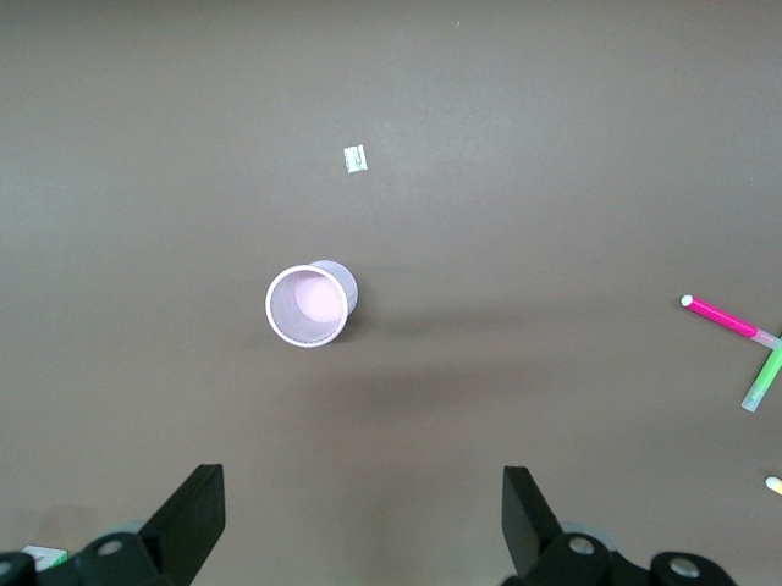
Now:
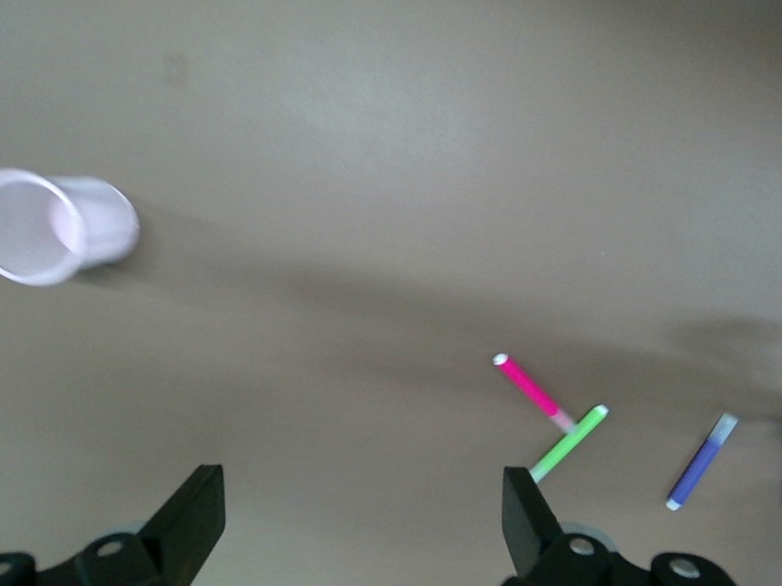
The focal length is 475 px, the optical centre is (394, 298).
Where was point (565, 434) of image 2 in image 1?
[771, 349]
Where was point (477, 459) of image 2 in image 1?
[693, 396]
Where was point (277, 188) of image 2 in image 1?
[456, 219]
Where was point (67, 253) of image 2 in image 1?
[314, 322]
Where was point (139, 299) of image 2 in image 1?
[372, 342]
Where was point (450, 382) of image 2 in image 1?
[647, 334]
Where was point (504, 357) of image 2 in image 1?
[689, 297]
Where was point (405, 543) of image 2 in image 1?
[649, 492]
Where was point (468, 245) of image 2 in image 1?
[627, 212]
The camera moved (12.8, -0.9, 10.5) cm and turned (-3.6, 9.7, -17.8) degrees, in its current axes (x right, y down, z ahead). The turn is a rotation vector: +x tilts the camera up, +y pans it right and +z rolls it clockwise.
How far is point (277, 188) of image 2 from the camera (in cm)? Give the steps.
Match in image 1: (456, 219)
Lens distortion: small
With the camera's turn undone = (456, 219) rotated by (3.6, -9.7, 17.8) degrees = (402, 200)
Shift in x = 402 - 277 = 125 px
Pixels from centre = 402 - 394 = 8 px
Depth = (focal length * move right - pixels from centre * move ahead) / shift = (475 * 12.8 - 8 * 10.5) / 125 = (6080 - 84) / 125 = 5996 / 125 = 48.0 cm
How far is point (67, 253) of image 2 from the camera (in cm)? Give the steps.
Match in image 1: (314, 322)
Lens distortion: small
With the camera's turn undone = (314, 322) rotated by (3.6, -9.7, 17.8) degrees = (230, 253)
Shift in x = 230 - 67 = 163 px
Pixels from centre = 230 - 394 = -164 px
Depth = (focal length * move right - pixels from centre * move ahead) / shift = (475 * 12.8 - (-164) * 10.5) / 163 = (6080 - (-1722)) / 163 = 7802 / 163 = 47.9 cm
